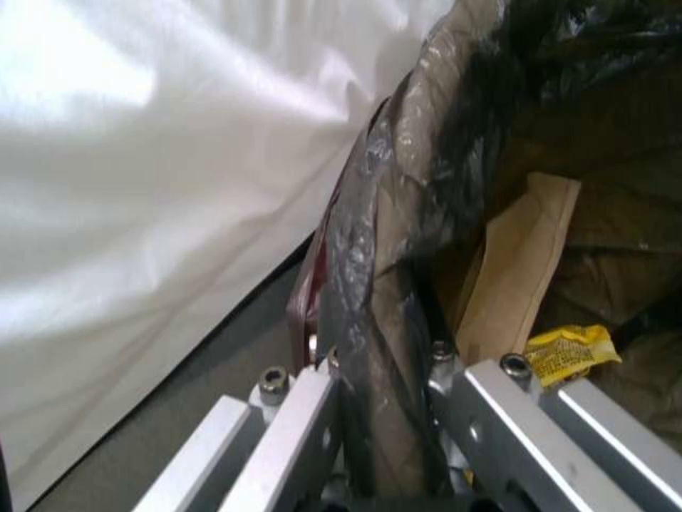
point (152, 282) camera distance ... 0.24m
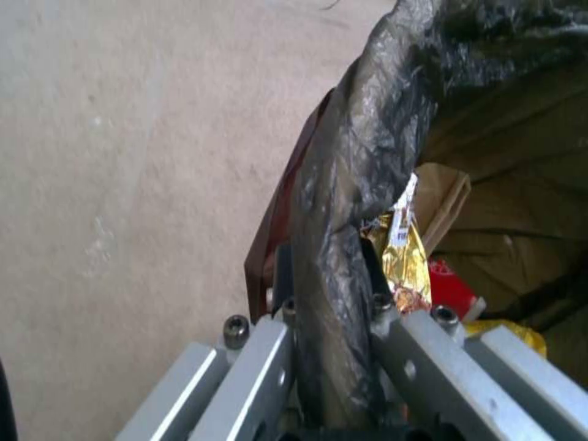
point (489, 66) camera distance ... 0.16m
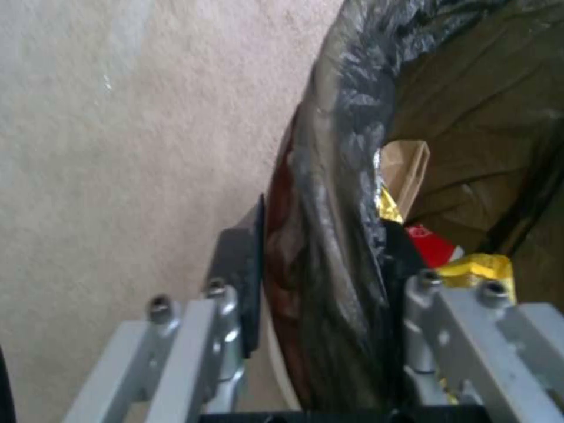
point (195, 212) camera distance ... 0.40m
